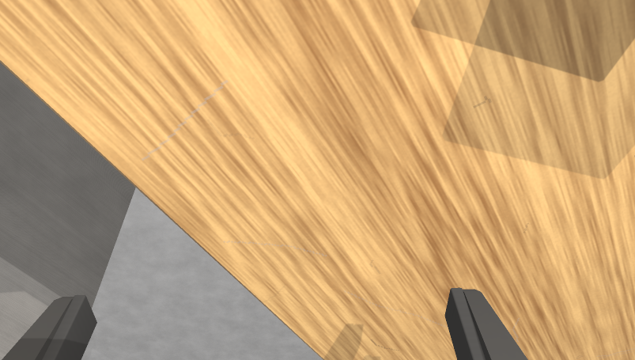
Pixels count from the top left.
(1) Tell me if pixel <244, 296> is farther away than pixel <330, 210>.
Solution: yes
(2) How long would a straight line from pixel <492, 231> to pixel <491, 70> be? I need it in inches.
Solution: 1.9
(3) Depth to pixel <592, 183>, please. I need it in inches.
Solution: 4.8
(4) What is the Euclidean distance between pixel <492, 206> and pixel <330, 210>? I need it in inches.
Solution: 1.6
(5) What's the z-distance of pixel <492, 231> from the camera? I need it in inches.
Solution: 5.2
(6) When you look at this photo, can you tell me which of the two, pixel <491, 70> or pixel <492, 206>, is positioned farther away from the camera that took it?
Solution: pixel <492, 206>
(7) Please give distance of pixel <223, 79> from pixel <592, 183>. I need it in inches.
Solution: 3.7
